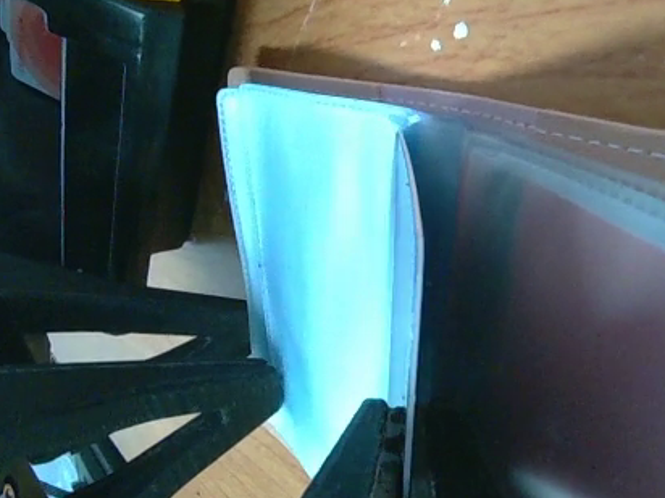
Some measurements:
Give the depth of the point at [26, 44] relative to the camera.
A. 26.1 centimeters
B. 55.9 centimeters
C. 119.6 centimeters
A. 26.1 centimeters
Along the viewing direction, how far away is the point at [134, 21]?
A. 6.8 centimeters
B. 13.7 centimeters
B. 13.7 centimeters
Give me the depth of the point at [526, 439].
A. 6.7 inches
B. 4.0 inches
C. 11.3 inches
B. 4.0 inches
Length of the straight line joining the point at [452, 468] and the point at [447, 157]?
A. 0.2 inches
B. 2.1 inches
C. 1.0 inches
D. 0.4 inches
B. 2.1 inches
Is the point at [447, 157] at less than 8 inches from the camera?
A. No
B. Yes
B. Yes
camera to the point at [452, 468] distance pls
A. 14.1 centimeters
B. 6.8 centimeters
B. 6.8 centimeters
